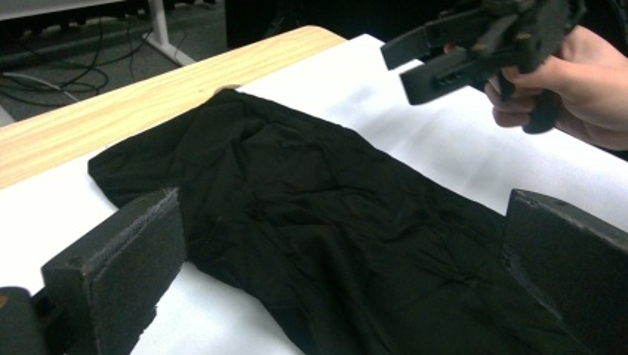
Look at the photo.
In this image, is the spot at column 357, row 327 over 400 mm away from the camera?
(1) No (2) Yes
1
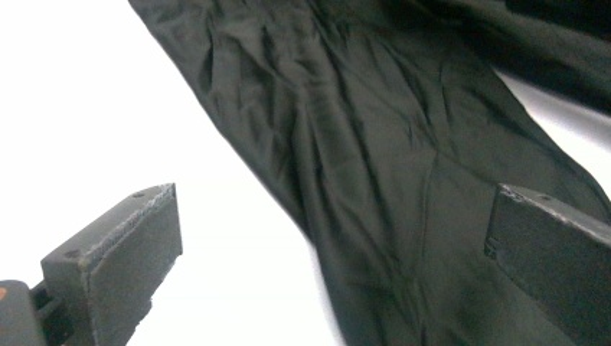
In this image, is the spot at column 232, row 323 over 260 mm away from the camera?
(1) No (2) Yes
1
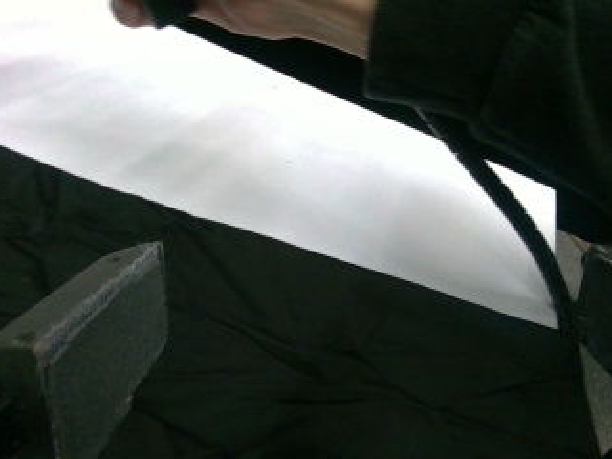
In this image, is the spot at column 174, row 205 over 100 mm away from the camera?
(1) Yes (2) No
1
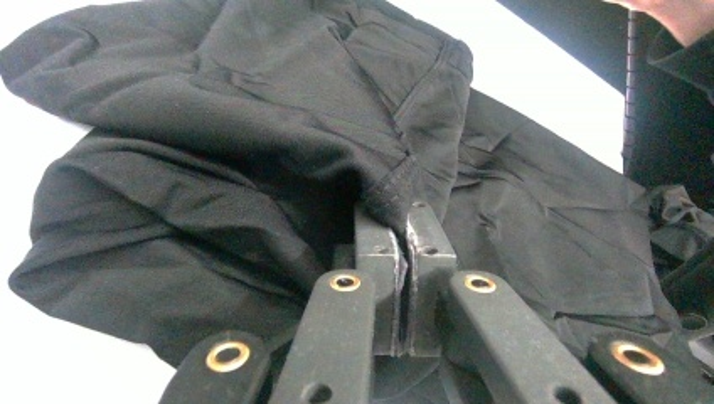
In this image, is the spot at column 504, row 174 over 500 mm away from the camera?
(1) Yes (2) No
2
